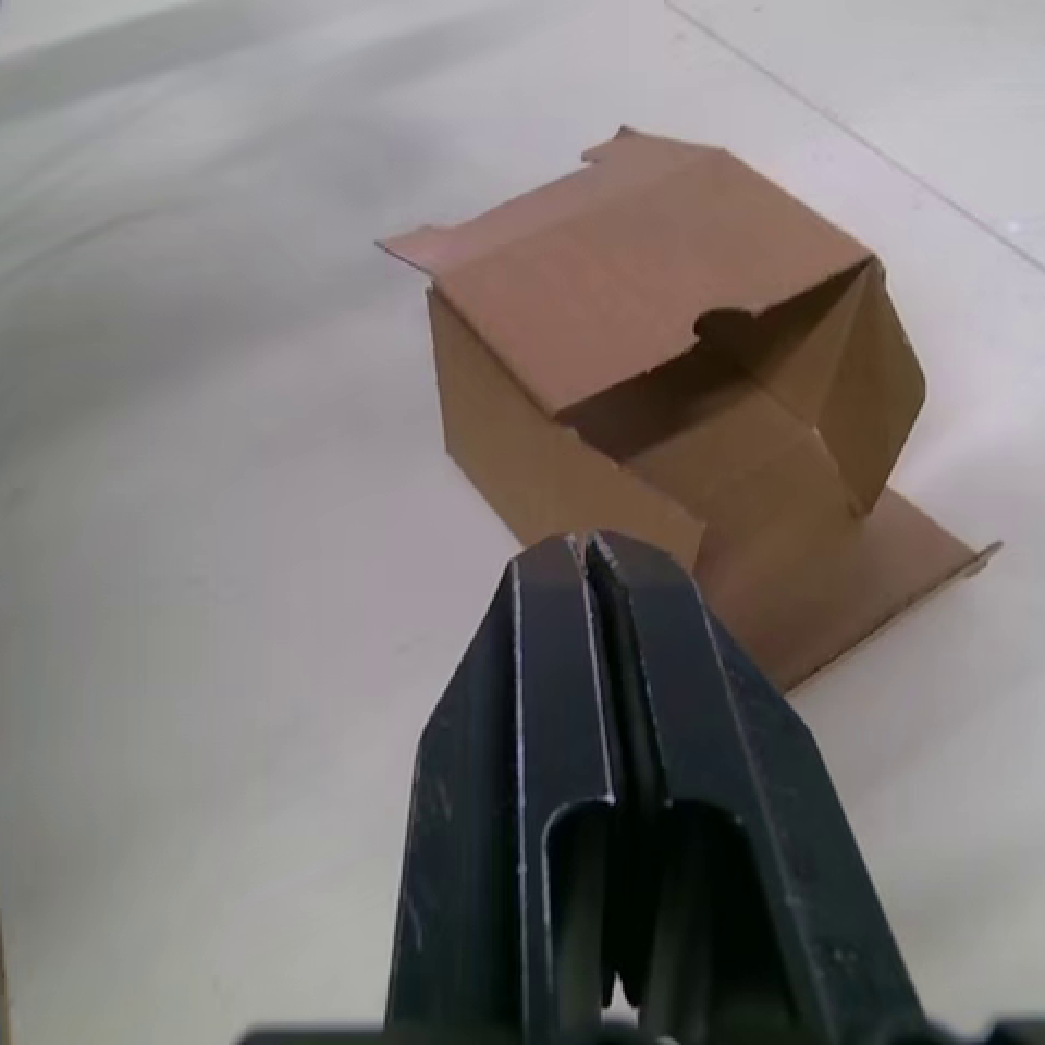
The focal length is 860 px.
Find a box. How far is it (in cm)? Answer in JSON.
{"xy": [638, 369], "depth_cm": 20.2}
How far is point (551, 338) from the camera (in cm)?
20.9
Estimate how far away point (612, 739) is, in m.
0.06
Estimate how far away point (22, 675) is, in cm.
26.0
